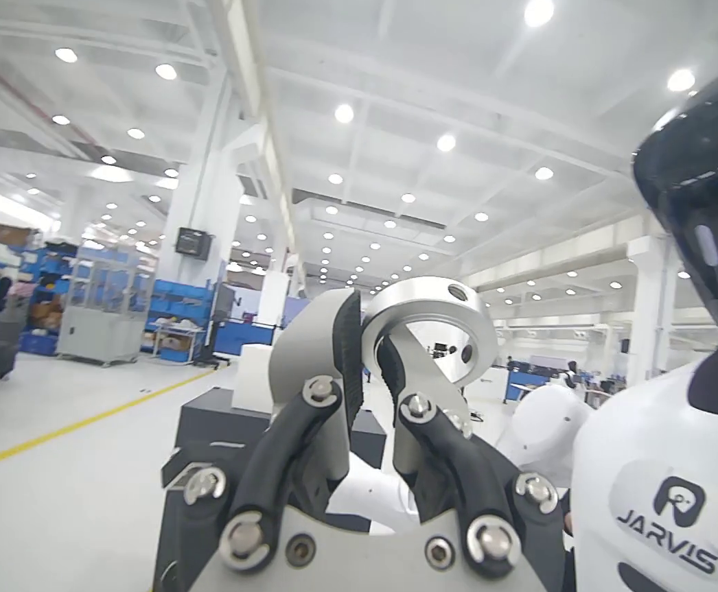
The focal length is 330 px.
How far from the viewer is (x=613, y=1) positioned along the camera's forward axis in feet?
9.144

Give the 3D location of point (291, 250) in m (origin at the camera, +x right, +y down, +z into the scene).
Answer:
(-1.588, -1.076, 7.899)

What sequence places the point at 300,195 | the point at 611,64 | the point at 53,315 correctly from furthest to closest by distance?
the point at 300,195 → the point at 53,315 → the point at 611,64

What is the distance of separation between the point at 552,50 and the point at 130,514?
5.373m

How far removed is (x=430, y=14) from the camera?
339.2cm

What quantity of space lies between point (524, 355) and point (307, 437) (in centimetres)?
793.1

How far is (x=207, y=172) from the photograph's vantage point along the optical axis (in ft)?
17.032

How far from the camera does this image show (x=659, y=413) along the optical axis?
0.847 ft

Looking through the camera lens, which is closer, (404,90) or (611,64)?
(611,64)

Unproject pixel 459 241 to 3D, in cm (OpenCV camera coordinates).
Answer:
(235.7, -128.2, 772.3)

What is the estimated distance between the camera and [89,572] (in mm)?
1308

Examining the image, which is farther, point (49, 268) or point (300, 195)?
point (300, 195)

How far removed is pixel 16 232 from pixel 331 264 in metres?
5.660

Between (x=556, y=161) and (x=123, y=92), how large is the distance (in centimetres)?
703.4

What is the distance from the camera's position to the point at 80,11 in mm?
4194

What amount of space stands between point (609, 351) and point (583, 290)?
139.9cm

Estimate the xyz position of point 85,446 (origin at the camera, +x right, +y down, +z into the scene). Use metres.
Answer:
(-2.190, 1.194, 2.476)

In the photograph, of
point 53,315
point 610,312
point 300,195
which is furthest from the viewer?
point 300,195

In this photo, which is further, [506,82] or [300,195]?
[300,195]

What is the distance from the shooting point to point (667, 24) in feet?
9.143

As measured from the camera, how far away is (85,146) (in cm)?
672.6

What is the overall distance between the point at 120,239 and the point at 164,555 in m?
7.630

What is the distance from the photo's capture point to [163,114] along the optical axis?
586.7 cm
